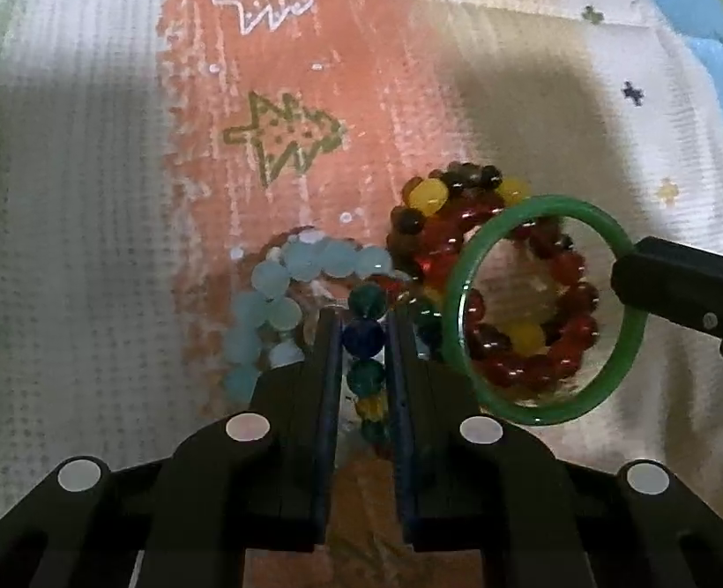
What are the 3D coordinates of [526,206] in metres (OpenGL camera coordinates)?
(0.053, 0.027, -0.166)

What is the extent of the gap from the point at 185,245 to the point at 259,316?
32 mm

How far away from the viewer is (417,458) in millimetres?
80

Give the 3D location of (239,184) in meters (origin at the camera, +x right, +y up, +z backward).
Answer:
(-0.040, 0.035, -0.172)

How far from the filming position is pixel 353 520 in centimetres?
15.5

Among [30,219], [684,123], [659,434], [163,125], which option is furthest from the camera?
[684,123]

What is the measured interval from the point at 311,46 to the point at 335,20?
19 millimetres

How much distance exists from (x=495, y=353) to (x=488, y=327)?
10 millimetres

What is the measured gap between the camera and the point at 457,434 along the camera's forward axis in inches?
3.18

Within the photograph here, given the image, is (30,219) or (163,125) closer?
(30,219)

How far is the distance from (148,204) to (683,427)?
225 mm

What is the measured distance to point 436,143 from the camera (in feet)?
0.661

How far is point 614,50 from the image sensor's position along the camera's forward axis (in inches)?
10.07

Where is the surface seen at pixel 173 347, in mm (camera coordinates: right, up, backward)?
(-55, -17, -152)

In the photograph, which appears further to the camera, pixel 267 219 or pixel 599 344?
pixel 599 344

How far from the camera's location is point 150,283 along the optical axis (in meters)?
0.155

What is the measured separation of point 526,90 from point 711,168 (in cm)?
12.6

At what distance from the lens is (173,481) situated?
0.227 ft

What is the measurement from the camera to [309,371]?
0.326 feet

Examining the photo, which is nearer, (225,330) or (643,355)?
(225,330)

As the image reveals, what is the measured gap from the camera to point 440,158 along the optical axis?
0.656ft

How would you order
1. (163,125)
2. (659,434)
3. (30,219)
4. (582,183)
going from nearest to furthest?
(30,219), (163,125), (659,434), (582,183)
